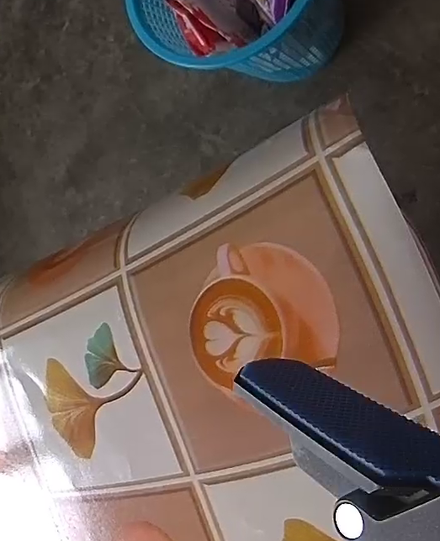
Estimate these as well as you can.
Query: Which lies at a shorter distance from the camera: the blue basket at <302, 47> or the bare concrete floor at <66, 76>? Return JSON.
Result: {"answer": "blue basket"}
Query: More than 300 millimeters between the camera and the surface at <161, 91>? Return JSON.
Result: {"answer": true}
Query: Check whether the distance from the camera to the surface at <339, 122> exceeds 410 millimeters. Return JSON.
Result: {"answer": false}
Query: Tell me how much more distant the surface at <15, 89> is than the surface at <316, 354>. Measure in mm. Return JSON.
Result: {"answer_mm": 764}
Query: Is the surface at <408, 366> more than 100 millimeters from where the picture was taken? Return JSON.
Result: {"answer": true}
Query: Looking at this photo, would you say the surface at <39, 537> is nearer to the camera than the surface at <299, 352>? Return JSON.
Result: {"answer": false}
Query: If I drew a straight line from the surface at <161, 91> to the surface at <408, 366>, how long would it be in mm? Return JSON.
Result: {"answer_mm": 698}
